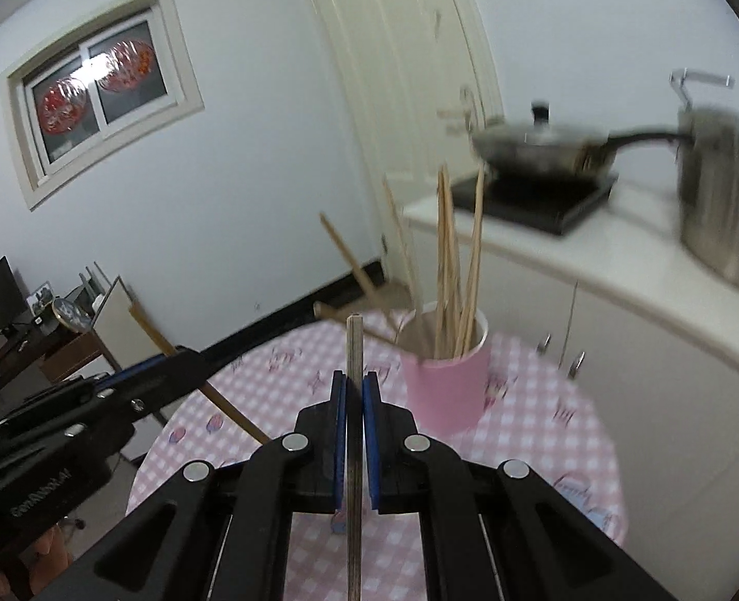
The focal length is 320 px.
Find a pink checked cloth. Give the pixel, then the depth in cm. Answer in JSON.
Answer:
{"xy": [534, 430], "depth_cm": 26.8}

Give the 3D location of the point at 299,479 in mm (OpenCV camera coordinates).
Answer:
(-16, 43, 67)

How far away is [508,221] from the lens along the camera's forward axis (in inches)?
19.76

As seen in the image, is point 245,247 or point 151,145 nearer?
point 151,145

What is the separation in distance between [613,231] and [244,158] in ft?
4.86

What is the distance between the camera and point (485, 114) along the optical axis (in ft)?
2.72

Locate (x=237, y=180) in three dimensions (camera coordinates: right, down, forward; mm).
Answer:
(-626, -579, 1369)

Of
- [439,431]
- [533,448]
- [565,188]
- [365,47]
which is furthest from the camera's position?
[365,47]

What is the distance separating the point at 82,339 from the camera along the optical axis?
0.71m

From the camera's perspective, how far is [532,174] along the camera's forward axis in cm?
48.0

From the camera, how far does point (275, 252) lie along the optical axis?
161.3 cm

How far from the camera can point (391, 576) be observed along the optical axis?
186 millimetres

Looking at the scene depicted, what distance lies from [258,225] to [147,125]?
78.0 cm

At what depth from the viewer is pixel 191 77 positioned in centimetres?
104.8

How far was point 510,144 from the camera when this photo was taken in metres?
0.46

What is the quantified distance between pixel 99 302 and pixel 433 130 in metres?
1.46

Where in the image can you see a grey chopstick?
(353, 430)

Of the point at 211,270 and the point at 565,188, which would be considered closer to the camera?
the point at 565,188

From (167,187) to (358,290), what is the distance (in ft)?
3.97
